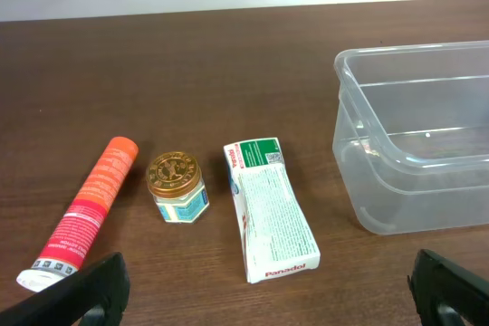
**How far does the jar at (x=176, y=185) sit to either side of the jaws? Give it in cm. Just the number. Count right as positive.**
-7.0

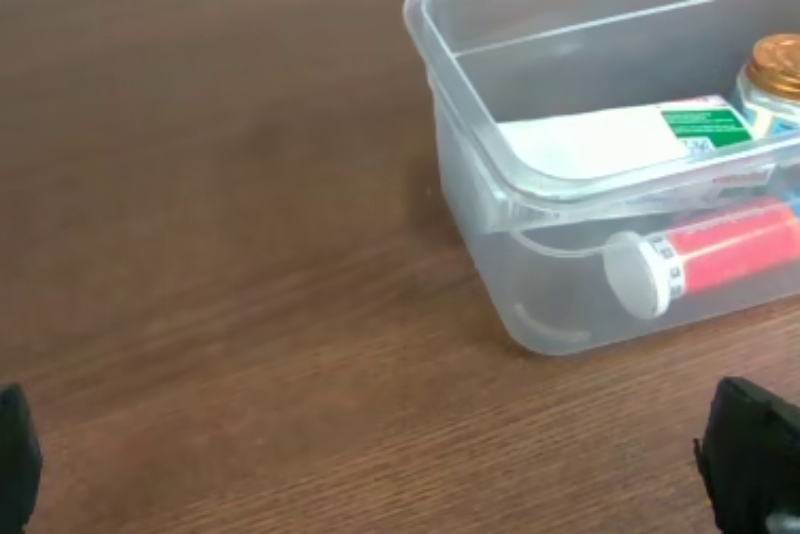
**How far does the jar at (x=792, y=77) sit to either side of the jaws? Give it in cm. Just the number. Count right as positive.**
17.7

